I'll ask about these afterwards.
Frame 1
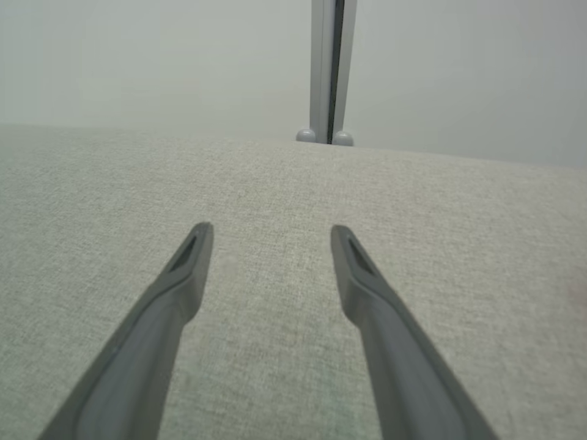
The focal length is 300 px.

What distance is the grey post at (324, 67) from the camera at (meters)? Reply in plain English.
The camera sees the grey post at (324, 67) at a depth of 0.510 meters.
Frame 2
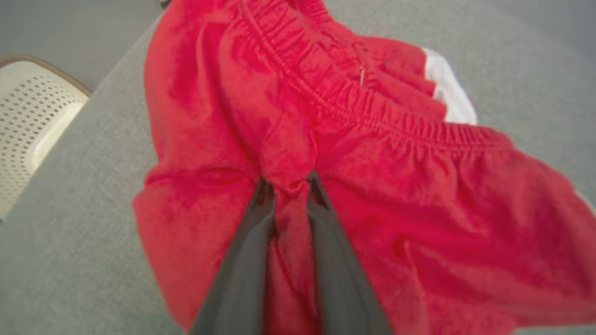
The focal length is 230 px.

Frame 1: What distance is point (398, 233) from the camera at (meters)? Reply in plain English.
Point (398, 233) lies at roughly 0.192 meters from the camera.
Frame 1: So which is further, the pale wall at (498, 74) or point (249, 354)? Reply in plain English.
Of the pair the pale wall at (498, 74) and point (249, 354), the one farther out is the pale wall at (498, 74).
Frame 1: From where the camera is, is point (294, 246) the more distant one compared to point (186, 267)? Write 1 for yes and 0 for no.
1
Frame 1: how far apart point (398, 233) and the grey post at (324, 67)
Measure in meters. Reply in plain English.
The distance of point (398, 233) from the grey post at (324, 67) is about 0.418 meters.
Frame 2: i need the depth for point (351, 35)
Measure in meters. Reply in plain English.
The picture puts point (351, 35) at a depth of 0.165 meters.
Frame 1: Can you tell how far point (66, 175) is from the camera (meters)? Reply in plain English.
The distance between the lens and point (66, 175) is 0.251 meters.
